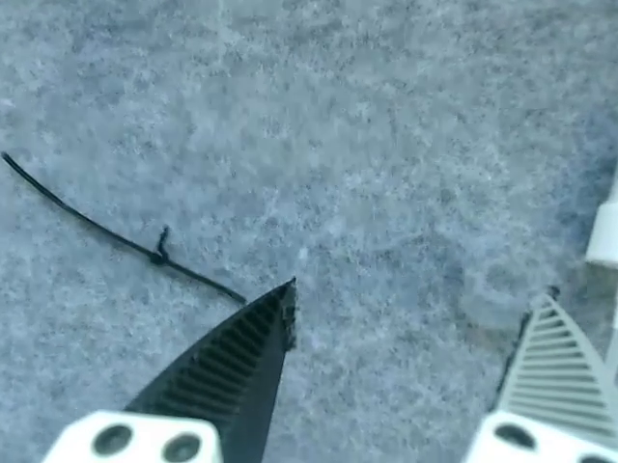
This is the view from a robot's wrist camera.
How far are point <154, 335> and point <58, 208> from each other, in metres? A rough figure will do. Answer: Approximately 0.06 metres.
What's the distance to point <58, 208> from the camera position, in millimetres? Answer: Approximately 162 millimetres.
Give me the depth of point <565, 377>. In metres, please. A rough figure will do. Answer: Approximately 0.09 metres.
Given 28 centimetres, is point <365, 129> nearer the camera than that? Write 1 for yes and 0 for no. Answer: 1
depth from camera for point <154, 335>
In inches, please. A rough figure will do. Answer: Approximately 6 inches.
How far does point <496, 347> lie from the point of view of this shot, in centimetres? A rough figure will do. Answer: Approximately 13 centimetres.
